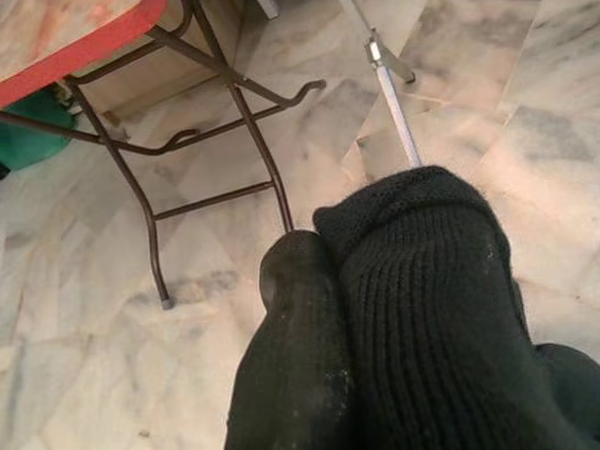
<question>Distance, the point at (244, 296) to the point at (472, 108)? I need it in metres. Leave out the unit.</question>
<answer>0.679</answer>
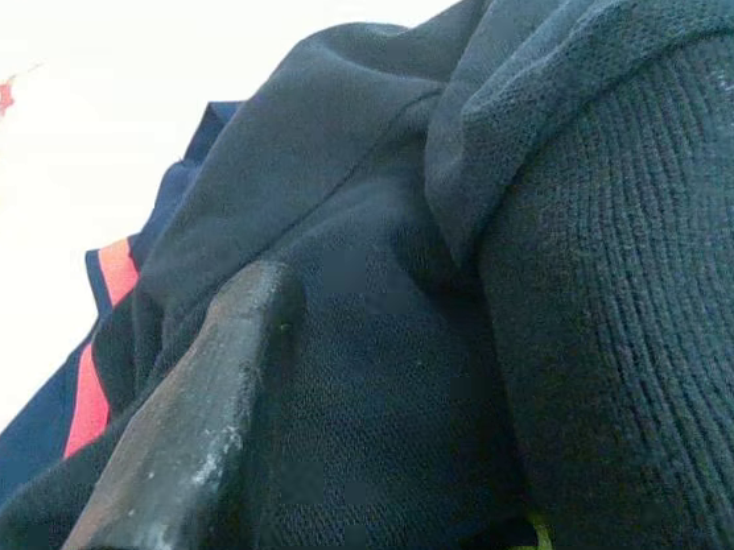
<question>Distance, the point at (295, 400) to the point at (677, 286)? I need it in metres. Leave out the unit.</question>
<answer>0.061</answer>
